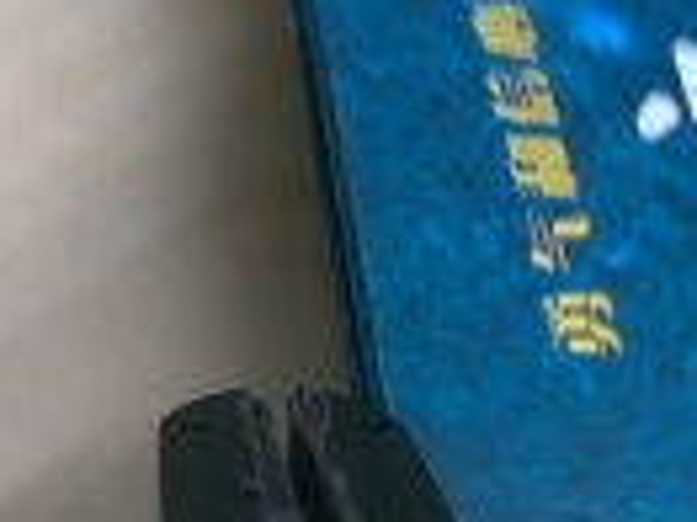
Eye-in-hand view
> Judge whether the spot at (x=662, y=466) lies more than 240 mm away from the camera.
No.
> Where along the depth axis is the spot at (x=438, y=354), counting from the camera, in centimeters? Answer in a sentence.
In this image, the depth of the spot at (x=438, y=354) is roughly 11.5 cm.
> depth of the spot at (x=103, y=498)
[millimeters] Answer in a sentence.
Seen from the camera, the spot at (x=103, y=498) lies at a depth of 136 mm.
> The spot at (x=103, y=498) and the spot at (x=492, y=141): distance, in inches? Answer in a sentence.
The spot at (x=103, y=498) and the spot at (x=492, y=141) are 2.4 in apart.
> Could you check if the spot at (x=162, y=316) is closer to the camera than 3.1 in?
No.
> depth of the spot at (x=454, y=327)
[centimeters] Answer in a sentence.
The depth of the spot at (x=454, y=327) is 11.8 cm.
